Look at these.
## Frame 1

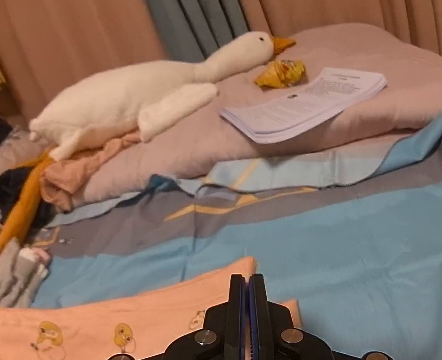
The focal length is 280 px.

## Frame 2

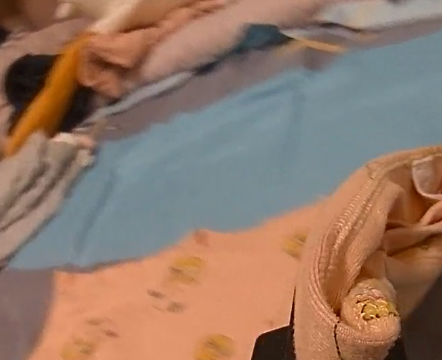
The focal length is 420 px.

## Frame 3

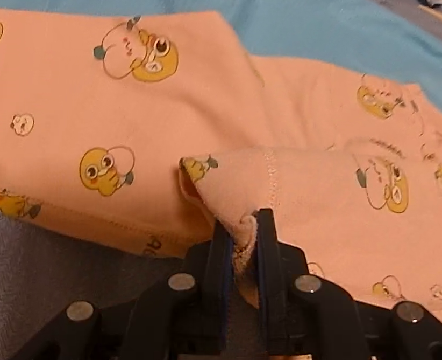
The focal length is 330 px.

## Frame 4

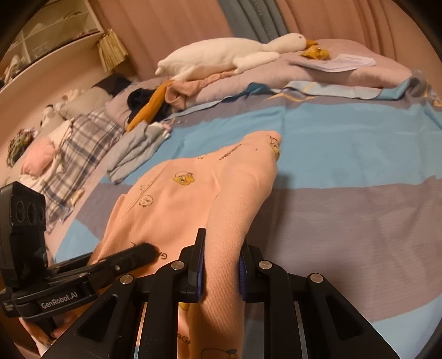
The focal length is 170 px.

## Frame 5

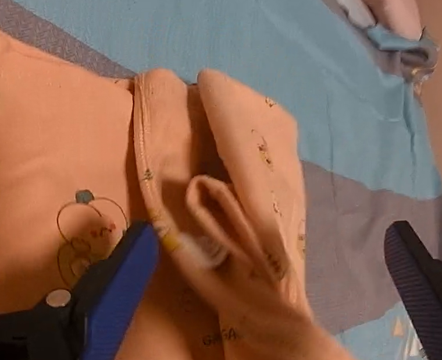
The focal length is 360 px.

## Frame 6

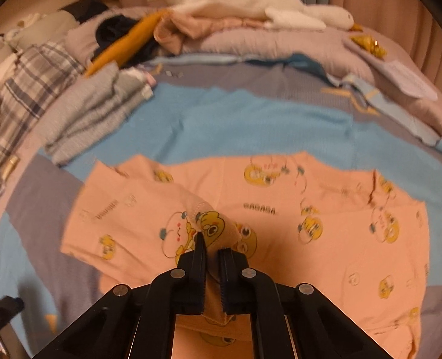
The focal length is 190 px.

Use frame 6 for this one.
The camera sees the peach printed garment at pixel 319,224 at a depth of six inches.
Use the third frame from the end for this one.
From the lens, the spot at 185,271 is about three inches away.
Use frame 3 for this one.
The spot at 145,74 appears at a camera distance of six inches.
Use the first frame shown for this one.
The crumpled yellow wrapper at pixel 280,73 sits twenty-five inches from the camera.
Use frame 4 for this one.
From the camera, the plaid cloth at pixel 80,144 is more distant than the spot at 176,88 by four inches.
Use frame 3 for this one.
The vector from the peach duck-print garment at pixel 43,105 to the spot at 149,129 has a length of two inches.
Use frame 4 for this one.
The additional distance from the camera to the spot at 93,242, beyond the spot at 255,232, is four inches.
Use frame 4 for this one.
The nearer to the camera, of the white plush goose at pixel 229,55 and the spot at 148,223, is the spot at 148,223.
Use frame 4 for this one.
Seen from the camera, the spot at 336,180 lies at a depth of eight inches.
